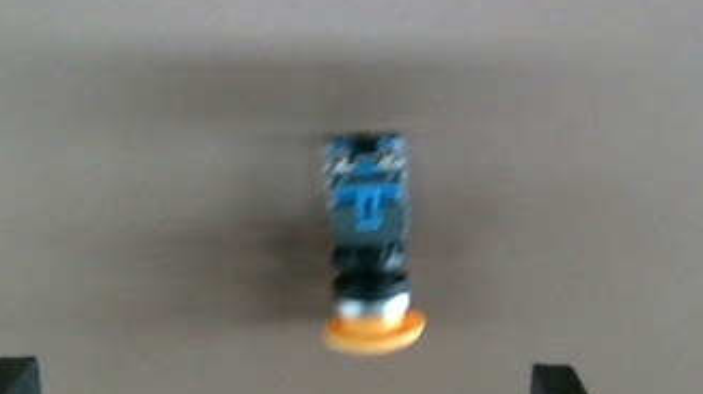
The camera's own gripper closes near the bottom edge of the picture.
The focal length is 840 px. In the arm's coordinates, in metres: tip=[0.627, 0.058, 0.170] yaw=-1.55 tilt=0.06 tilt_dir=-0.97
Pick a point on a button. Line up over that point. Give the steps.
Button: pixel (369, 259)
Where the gripper would land: (297, 192)
Offset right in the picture ≈ 0.027 m
Offset up in the picture ≈ -0.020 m
Picture right, in the arm's axes = (cos(yaw), sin(yaw)) = (cos(-1.55), sin(-1.55)) = (0.021, -1.000)
Picture up, in the arm's axes = (-sin(yaw), cos(yaw)) = (1.000, 0.021)
Move = offset right · picture right + offset up · picture up = 0.027 · (0.021, -1.000) + (-0.020) · (1.000, 0.021) = (-0.019, -0.027) m
Goal = tip + move = (0.627, 0.058) + (-0.019, -0.027) = (0.608, 0.031) m
Length of the move = √((-0.019)² + (-0.027)²) = 0.033 m
Lined up already (within 0.02 m)? 0.033 ≥ 0.02, so no
